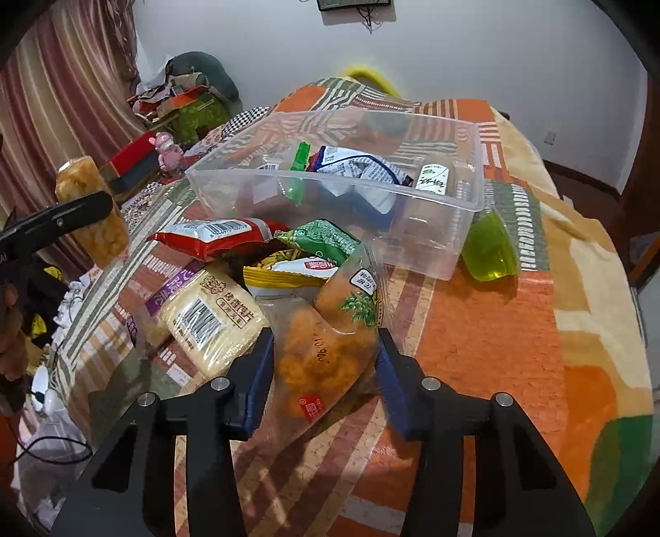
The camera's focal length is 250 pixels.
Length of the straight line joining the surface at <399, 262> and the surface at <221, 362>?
137 mm
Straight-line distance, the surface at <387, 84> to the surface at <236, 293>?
1582 mm
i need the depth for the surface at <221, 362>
120 mm
